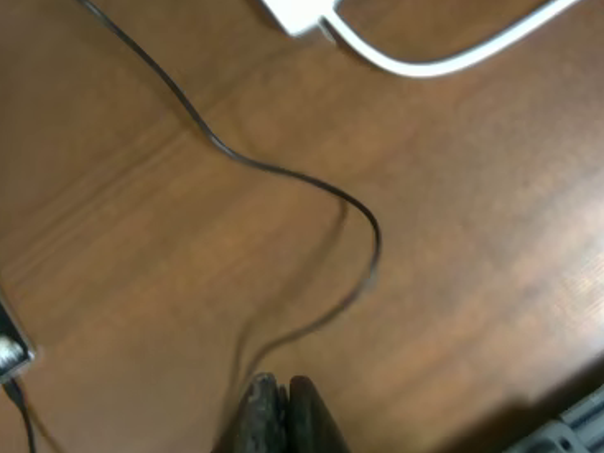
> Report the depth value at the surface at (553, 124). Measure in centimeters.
Approximately 38.9 cm
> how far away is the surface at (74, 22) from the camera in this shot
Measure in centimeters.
Approximately 42.6 cm
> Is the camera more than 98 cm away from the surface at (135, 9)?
No
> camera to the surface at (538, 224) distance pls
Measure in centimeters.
Approximately 39.4 cm
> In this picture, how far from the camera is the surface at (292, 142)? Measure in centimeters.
Approximately 40.9 cm
